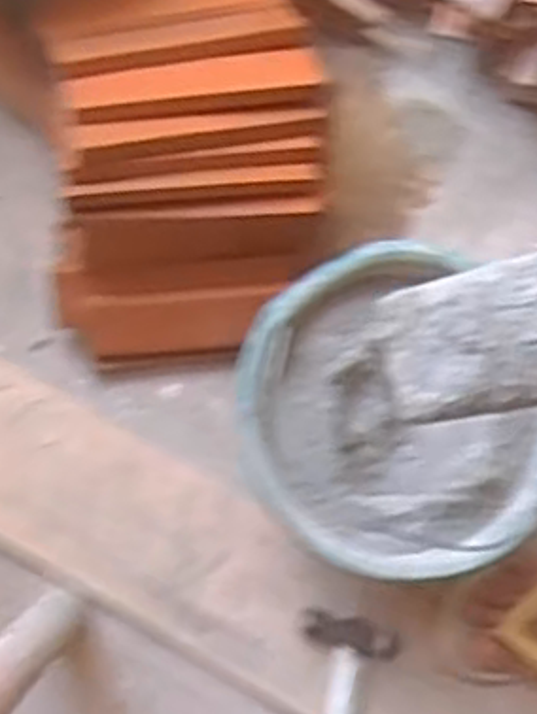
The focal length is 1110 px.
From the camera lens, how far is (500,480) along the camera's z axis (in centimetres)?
96.3

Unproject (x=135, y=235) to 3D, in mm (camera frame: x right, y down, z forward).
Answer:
(-128, -117, 1057)

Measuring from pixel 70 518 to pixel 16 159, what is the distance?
0.368m

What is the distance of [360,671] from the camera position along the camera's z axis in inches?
42.22

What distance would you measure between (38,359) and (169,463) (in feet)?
0.531

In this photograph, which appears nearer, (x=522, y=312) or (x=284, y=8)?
(x=522, y=312)

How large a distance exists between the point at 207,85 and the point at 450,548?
1.452 feet

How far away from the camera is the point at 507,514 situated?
94.3 centimetres

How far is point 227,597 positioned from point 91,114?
1.544ft

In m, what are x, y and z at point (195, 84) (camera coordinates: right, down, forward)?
(-0.065, -0.245, 0.976)

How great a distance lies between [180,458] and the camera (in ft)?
3.650

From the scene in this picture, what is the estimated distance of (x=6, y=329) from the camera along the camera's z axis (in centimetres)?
109.2

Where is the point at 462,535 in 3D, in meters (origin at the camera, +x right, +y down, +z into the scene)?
(0.155, 0.142, 0.941)

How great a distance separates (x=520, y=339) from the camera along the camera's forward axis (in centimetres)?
70.3

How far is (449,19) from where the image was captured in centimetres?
106.0

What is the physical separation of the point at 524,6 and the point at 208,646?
25.89 inches

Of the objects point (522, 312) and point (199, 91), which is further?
point (199, 91)

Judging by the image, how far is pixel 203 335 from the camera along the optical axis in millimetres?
1082

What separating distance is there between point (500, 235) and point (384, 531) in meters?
0.354

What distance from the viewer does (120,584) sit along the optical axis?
107.2cm
